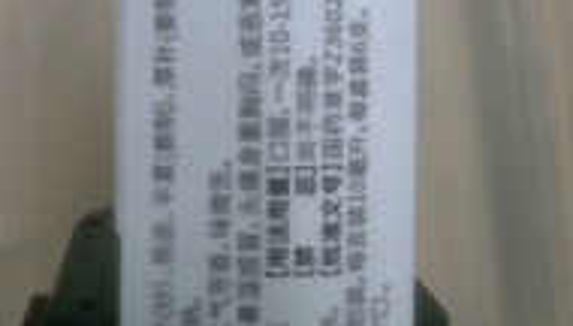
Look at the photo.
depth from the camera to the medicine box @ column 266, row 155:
3 in
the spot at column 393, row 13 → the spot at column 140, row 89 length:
1 in
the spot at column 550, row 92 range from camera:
9 in
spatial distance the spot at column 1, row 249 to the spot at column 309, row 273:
6 in
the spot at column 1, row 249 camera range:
8 in
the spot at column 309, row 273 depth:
3 in
